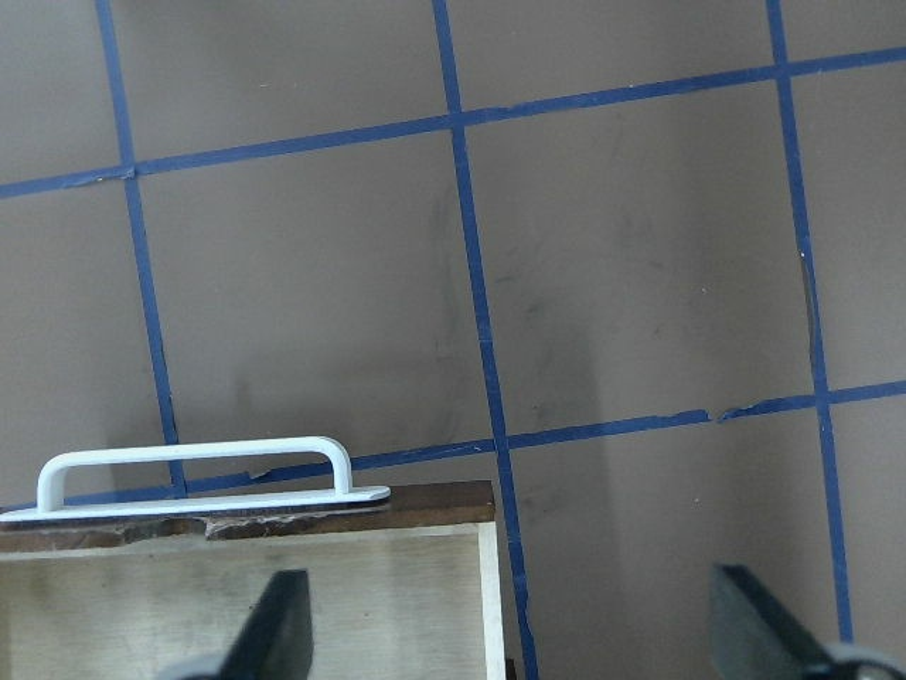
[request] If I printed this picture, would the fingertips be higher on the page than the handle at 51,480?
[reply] No.
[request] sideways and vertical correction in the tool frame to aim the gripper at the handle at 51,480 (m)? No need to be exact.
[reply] 0.23 m left / 0.04 m down.
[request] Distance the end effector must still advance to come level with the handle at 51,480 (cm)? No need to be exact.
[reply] Approximately 18 cm.
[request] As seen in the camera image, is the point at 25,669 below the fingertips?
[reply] Yes.
